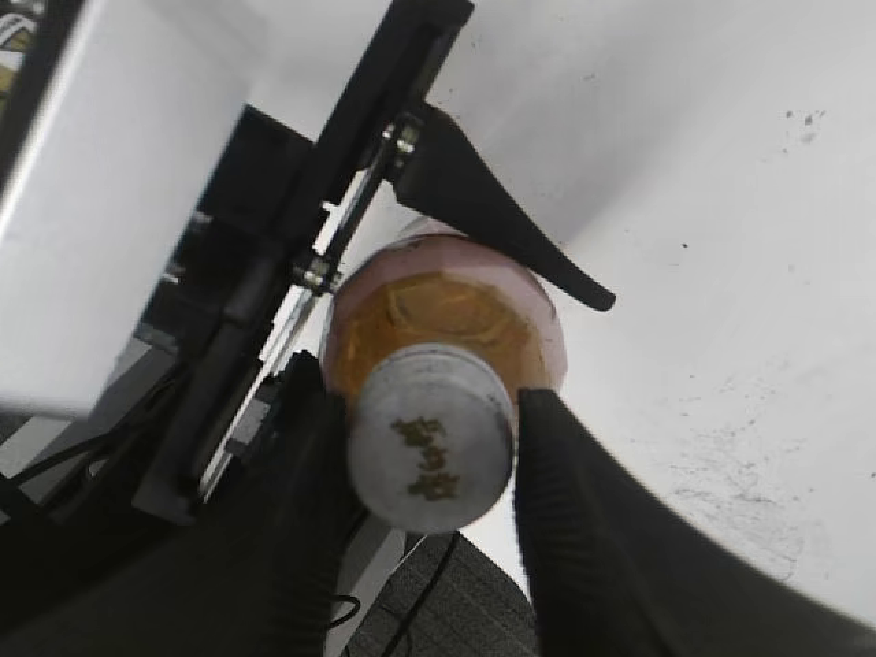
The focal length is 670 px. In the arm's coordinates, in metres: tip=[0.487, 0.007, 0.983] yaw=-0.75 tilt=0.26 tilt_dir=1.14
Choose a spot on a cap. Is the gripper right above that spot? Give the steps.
Cap: at (429, 438)
Where the gripper would land: (434, 444)
Error right in the picture ≈ -0.001 m
Error up in the picture ≈ 0.005 m
Picture right, in the arm's axes = (cos(yaw), sin(yaw)) = (cos(-0.75), sin(-0.75)) = (0.732, -0.682)
Picture up, in the arm's axes = (-sin(yaw), cos(yaw)) = (0.682, 0.732)
Move = error right * picture right + error up * picture up = -0.001 * (0.732, -0.682) + 0.005 * (0.682, 0.732) = (0.003, 0.004) m
Target = tip + move = (0.487, 0.007) + (0.003, 0.004) = (0.490, 0.011) m
Distance to move = sqrt(0.003^2 + 0.004^2) = 0.005 m
Lined up (within 0.02 m)? 0.005 < 0.02, so yes
